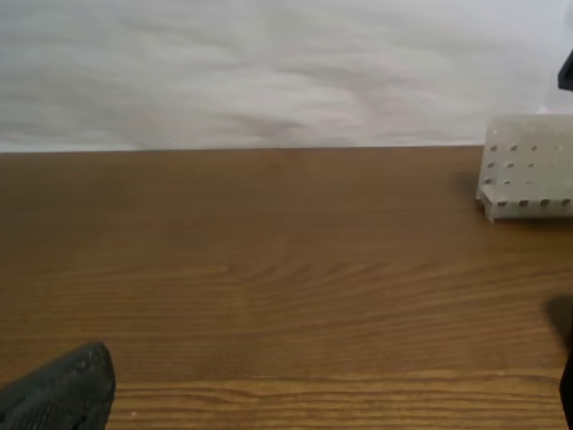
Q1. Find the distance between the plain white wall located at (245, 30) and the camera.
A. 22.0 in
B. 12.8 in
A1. A

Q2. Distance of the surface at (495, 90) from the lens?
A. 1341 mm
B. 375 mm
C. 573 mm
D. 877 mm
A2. C

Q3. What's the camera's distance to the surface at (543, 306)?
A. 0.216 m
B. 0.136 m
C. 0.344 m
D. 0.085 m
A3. C

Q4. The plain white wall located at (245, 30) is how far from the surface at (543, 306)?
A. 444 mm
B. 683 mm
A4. A

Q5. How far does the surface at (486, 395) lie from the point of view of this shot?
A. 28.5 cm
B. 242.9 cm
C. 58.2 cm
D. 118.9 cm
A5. A

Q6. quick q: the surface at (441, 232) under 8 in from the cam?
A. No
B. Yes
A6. A

